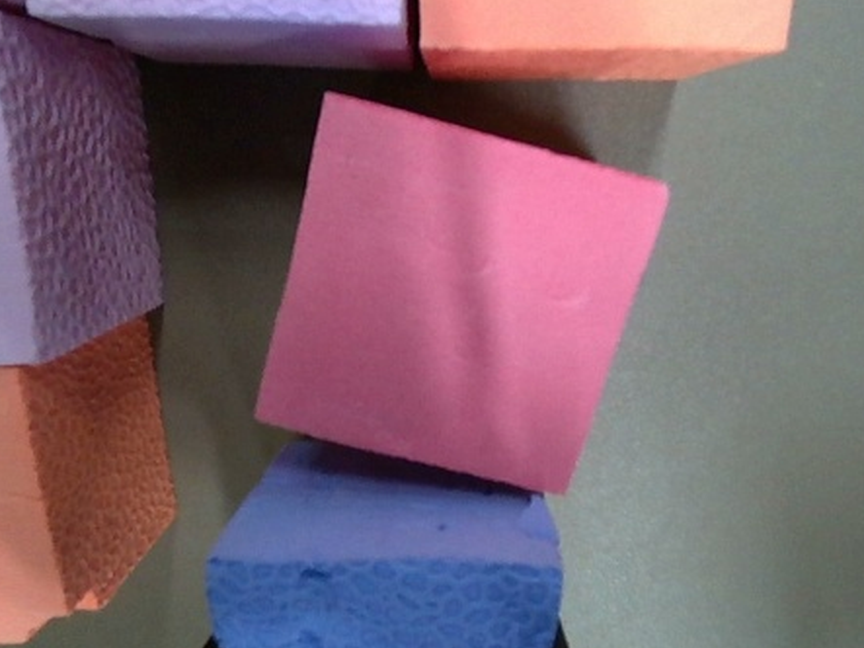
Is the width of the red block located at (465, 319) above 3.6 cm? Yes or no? Yes
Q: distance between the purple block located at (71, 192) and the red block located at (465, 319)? 8.1 cm
